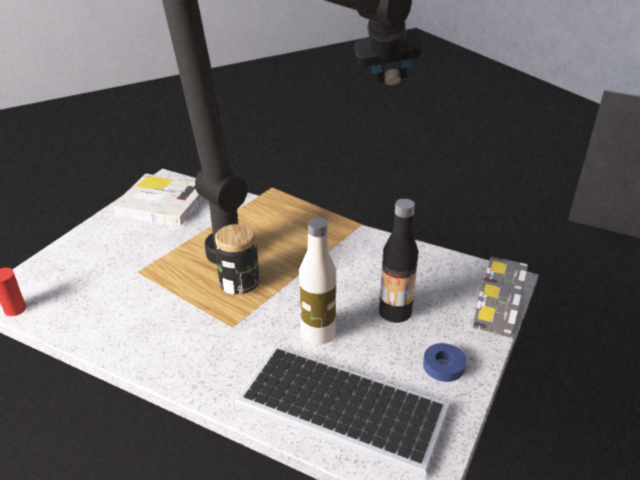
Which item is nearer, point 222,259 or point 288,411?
point 288,411

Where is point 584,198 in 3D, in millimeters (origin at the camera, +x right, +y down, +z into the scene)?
(1038, -163, 2435)

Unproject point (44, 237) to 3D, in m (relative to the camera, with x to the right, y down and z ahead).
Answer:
(-1.079, -0.010, 2.430)

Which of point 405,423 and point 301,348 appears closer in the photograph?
point 405,423

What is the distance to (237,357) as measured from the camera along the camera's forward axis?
1.035 m

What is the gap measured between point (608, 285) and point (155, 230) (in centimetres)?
162.2

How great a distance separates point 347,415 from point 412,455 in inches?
4.38

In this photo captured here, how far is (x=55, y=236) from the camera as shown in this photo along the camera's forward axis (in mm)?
2436

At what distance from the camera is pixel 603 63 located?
338.6 centimetres

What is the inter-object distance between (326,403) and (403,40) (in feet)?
2.346

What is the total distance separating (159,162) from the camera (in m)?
2.929

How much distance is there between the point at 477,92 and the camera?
3.617 meters

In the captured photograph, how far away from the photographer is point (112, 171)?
2859 millimetres

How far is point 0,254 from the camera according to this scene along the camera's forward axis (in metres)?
2.340

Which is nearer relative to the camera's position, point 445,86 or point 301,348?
point 301,348

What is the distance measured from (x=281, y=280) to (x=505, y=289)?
16.34 inches

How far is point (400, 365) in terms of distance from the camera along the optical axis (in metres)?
1.020

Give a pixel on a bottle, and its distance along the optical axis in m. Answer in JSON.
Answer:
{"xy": [318, 287], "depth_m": 0.984}
